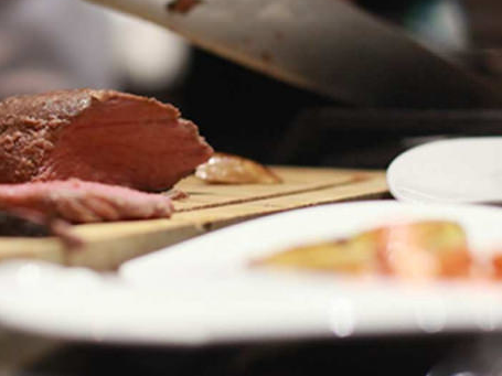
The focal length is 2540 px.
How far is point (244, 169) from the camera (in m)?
1.005
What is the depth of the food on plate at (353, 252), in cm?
82.1
